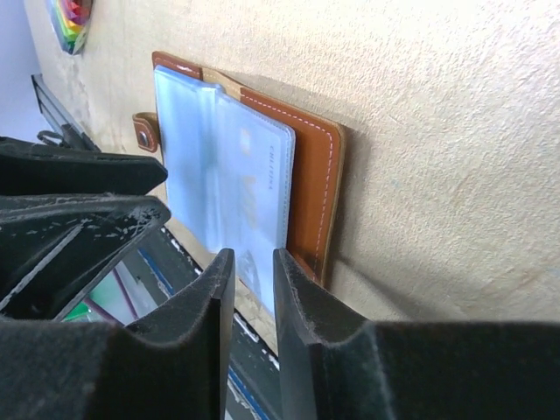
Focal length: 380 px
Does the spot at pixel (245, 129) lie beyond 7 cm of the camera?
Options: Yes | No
Yes
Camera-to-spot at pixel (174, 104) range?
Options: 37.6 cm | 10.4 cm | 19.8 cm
19.8 cm
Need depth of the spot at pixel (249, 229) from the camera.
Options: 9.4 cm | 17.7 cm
17.7 cm
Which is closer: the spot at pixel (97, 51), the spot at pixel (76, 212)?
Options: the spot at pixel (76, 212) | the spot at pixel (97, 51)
the spot at pixel (76, 212)
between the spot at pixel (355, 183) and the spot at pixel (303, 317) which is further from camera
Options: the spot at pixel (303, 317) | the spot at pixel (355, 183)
the spot at pixel (355, 183)
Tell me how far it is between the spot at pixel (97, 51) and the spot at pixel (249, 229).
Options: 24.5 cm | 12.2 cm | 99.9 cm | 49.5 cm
24.5 cm
